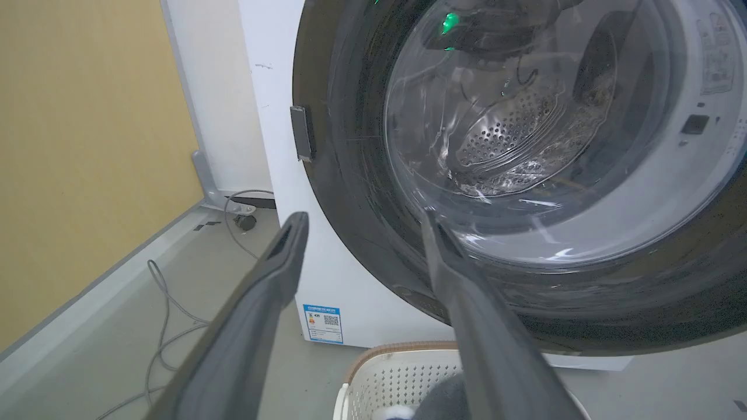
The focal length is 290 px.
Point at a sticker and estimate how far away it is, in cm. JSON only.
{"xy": [323, 323], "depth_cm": 54.1}
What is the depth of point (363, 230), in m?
0.374
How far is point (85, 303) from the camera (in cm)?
66.0
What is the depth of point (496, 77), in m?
0.323
